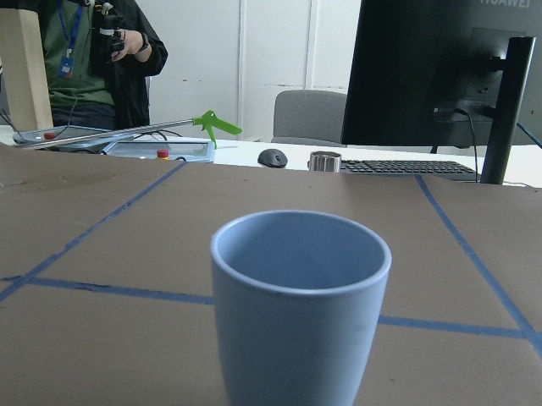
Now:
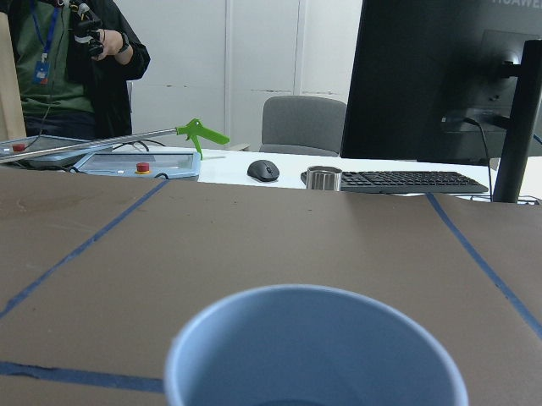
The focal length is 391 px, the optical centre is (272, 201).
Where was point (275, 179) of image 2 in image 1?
[283, 166]
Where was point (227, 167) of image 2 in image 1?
[239, 155]
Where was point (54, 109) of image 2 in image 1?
[79, 102]
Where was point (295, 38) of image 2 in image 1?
[307, 34]
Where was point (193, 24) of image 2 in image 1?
[208, 21]
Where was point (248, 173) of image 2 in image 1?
[259, 161]
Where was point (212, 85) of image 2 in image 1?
[226, 80]
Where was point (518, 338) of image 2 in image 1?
[467, 278]
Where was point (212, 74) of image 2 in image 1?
[226, 69]
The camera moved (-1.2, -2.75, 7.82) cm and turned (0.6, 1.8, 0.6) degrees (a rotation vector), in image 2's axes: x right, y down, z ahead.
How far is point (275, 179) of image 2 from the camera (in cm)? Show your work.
Same point in image 1: (283, 166)
Lens distortion: small
With the camera's turn undone = (283, 166) rotated by (-0.6, -1.8, -0.6) degrees = (270, 170)
Shift in y = 170 - 179 = -9 px, too small to triangulate
Depth by eye: about 99.2 cm
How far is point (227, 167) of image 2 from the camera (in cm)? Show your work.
Same point in image 1: (239, 155)
Lens distortion: small
With the camera's turn undone = (239, 155) rotated by (-0.6, -1.8, -0.6) degrees = (226, 159)
Shift in y = 159 - 167 = -8 px, too small to triangulate
Depth by eye: about 109.2 cm
